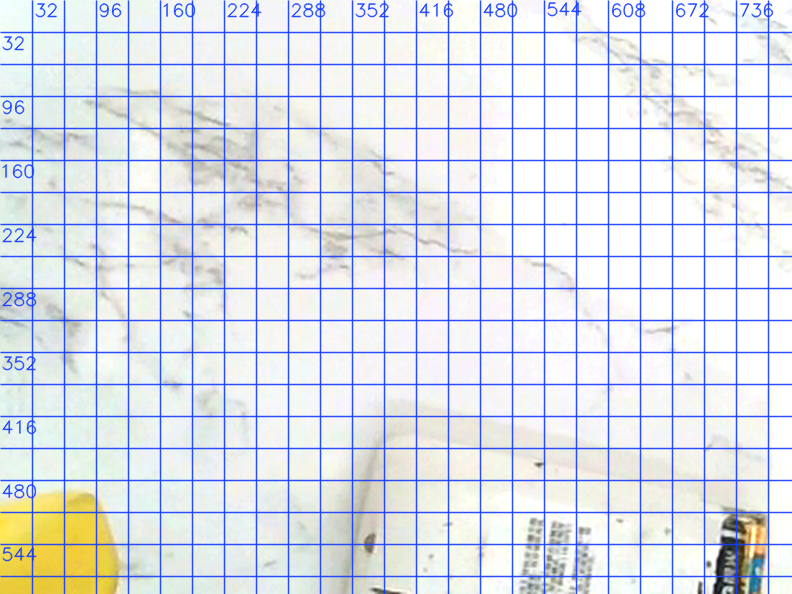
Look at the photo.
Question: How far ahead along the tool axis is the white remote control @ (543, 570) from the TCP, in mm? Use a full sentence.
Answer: The fingertips would come level with the white remote control @ (543, 570) after a forward move of 71 mm.

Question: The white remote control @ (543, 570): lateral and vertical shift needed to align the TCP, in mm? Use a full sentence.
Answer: Before approaching the white remote control @ (543, 570), the arm must first move 6 mm right and 85 mm down.

